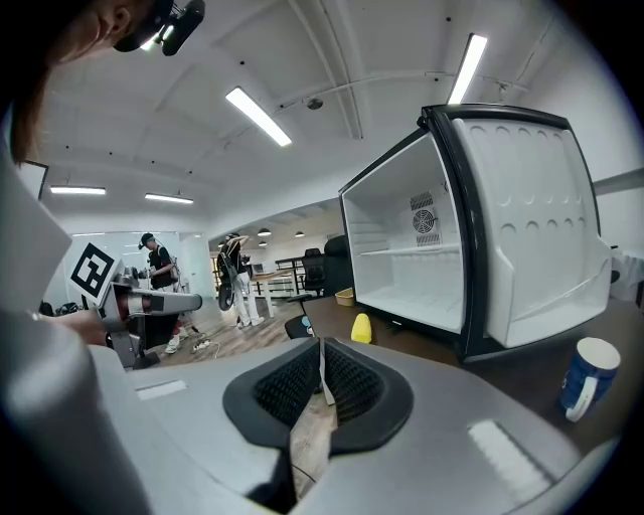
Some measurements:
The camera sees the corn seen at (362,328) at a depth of 39 cm.
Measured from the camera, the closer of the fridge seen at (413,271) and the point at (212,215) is the fridge seen at (413,271).
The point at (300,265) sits 377 cm from the camera.
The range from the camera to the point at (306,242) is 487 cm.
